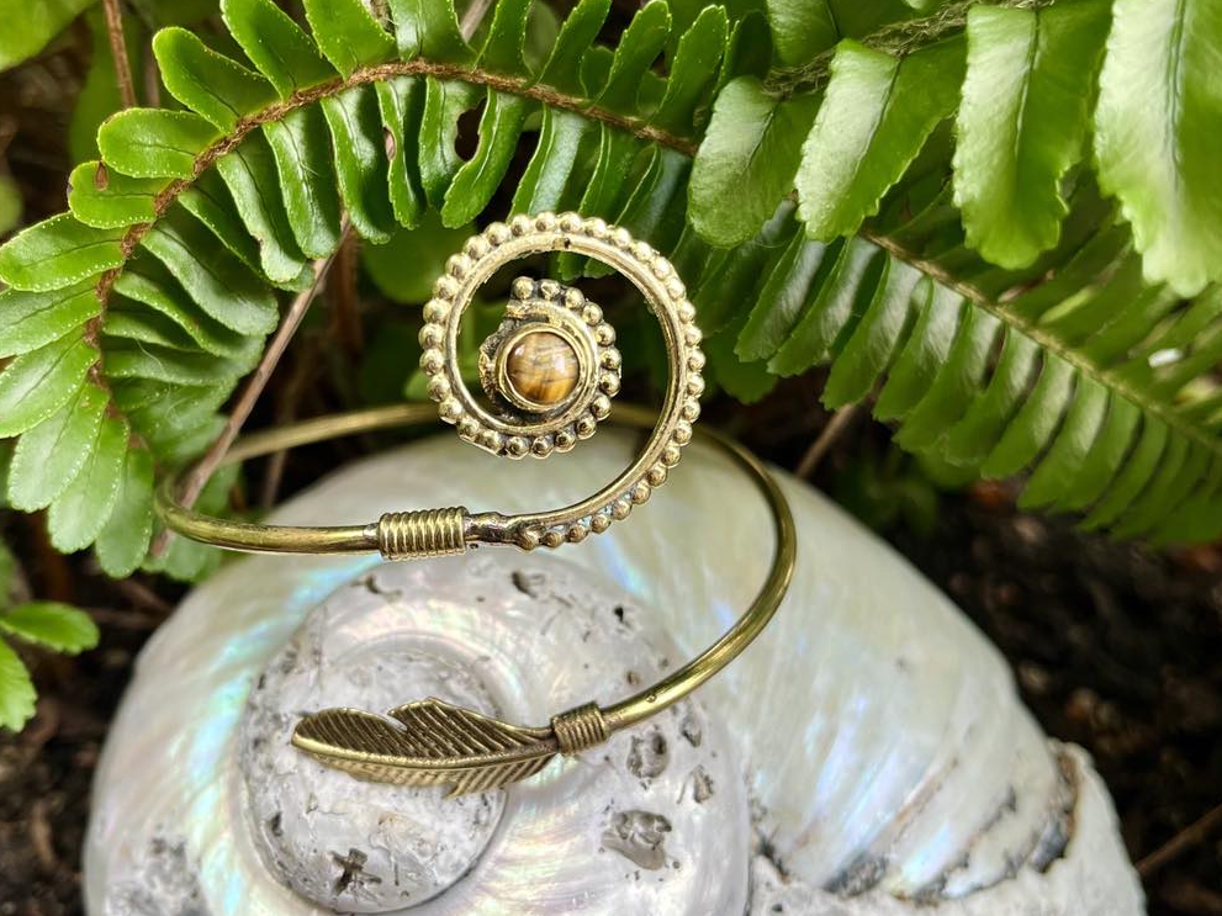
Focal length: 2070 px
Between the pearly seashell at pixel column 845, row 887 and the brass bangle at pixel column 514, row 421, the distance is three inches.
